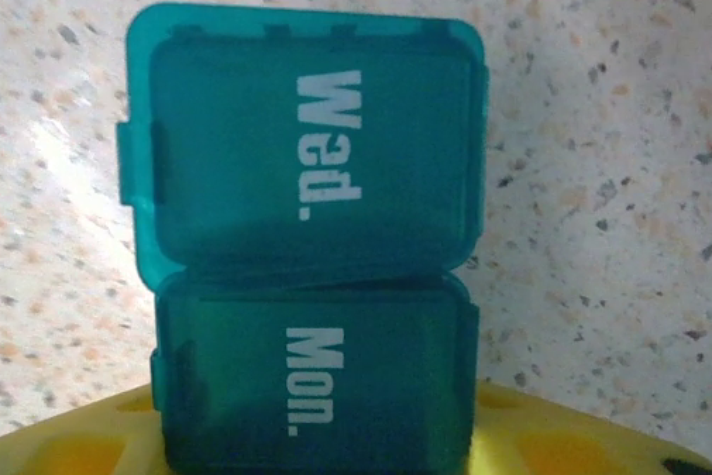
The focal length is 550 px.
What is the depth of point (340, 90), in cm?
6.5
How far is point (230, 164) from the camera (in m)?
0.066
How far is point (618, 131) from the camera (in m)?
0.098
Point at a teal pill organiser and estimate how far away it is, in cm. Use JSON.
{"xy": [301, 150], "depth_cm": 6.5}
